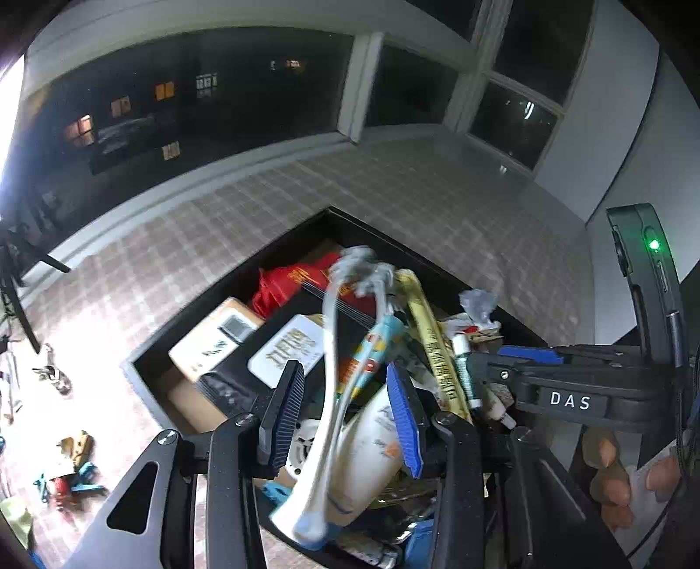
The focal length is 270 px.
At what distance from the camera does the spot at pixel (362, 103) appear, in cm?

around 54.5 cm

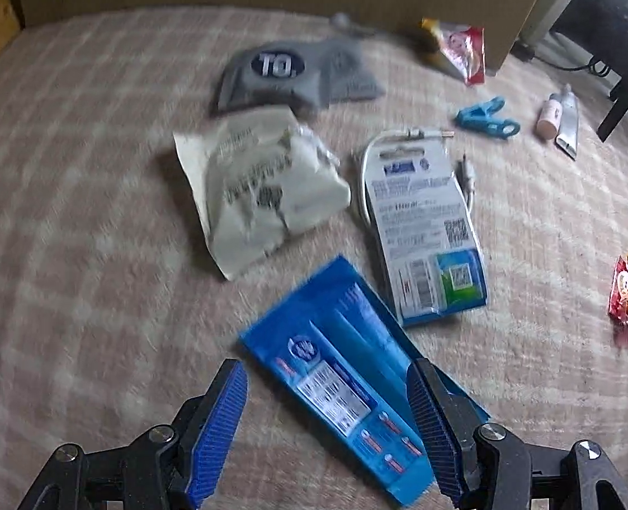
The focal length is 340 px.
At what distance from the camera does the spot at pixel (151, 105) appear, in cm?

around 19.7 cm

